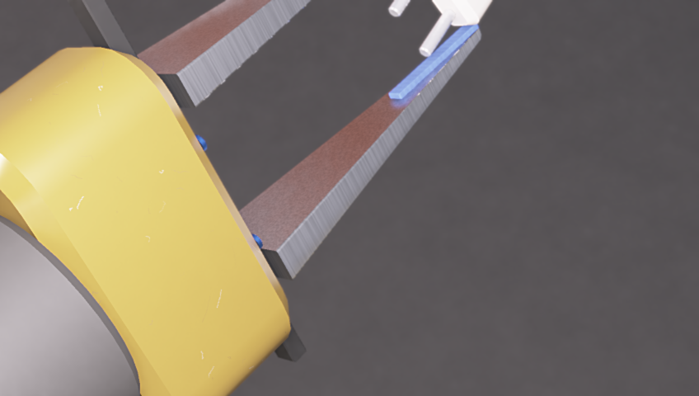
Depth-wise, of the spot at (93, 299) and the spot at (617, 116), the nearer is the spot at (93, 299).
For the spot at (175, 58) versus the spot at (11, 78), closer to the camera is the spot at (175, 58).
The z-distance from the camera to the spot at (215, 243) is thirty-four centimetres.
